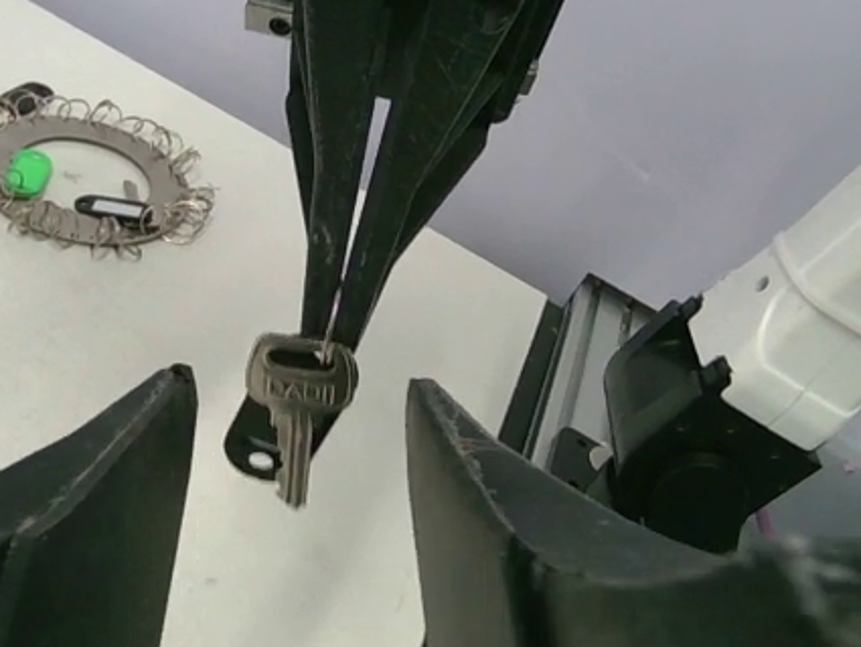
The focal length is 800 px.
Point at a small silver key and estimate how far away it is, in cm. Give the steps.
Pixel: (300, 386)
Edge pixels: (277, 479), (310, 339)
Size in the image = sqrt((310 - 277)**2 + (479 - 339)**2) = 144 px
True size ~ 3.2 cm
Depth = focal length * true size / size in the image = 800 * 3.2 / 144 = 17.8 cm
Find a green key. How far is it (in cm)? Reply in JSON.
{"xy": [31, 167], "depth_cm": 49.4}
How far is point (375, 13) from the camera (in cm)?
15.8
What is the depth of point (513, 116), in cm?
62.5
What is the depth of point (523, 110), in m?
0.62
